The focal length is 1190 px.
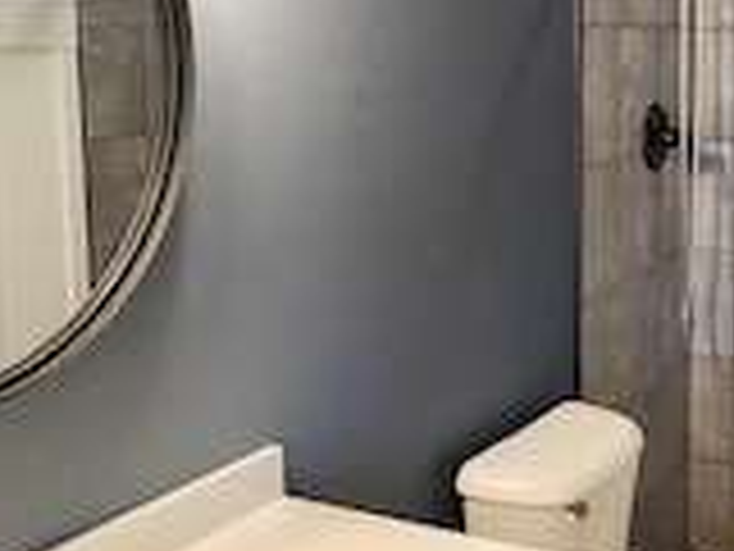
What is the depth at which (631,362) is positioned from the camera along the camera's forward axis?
111 inches

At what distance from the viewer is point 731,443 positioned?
3.16 metres

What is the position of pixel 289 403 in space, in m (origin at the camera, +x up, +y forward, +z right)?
(-0.19, 1.78, -0.10)

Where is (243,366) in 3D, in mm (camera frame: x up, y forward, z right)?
(-125, 1695, -160)

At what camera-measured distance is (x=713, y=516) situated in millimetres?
3219

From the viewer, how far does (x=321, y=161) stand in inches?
70.4

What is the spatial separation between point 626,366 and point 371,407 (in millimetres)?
1048

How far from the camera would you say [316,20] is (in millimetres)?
1750

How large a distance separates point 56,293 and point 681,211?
2.00 metres

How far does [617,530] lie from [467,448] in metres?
0.35

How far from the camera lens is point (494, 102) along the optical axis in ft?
7.21

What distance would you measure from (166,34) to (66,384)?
0.44 m

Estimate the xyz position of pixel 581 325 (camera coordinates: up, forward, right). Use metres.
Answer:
(-0.11, 2.57, 0.48)

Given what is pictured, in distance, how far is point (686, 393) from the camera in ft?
10.4

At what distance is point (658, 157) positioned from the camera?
287cm

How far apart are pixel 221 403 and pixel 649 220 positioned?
5.04 ft

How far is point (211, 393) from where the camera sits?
5.41ft

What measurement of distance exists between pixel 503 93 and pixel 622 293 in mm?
737
